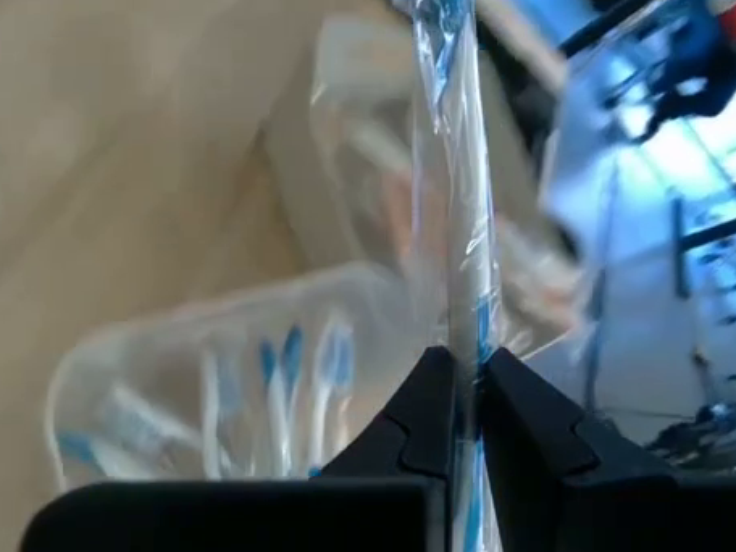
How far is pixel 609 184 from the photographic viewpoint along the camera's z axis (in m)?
2.59

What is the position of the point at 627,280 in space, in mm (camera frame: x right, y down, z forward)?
(1229, 19, 2369)

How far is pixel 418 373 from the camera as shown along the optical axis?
9.0 centimetres

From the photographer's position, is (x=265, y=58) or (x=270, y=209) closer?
(x=270, y=209)

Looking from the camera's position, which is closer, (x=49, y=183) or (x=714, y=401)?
(x=49, y=183)

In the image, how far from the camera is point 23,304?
222 mm

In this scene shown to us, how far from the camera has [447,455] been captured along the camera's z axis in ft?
0.20

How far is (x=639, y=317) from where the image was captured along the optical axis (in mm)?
2332

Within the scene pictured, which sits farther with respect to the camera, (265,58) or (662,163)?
(662,163)

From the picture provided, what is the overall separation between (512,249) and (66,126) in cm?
23.2

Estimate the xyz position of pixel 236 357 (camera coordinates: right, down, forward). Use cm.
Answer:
(-5.7, 3.6, 24.0)

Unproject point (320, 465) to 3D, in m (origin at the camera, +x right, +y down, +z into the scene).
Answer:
(-0.019, 0.080, 0.224)

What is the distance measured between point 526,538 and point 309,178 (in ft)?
0.76

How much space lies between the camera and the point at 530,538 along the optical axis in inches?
2.62

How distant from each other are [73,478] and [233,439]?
0.06 m

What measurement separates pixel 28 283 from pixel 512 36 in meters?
0.47

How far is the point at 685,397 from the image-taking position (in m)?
2.35

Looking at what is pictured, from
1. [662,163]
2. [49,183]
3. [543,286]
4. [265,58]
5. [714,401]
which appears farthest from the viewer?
[662,163]

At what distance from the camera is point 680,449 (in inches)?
58.02

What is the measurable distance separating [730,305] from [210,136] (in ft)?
11.97

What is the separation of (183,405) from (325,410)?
0.06 meters

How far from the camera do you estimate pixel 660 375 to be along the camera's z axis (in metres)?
2.28

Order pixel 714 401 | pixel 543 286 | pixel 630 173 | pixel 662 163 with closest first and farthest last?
pixel 543 286 → pixel 714 401 → pixel 630 173 → pixel 662 163
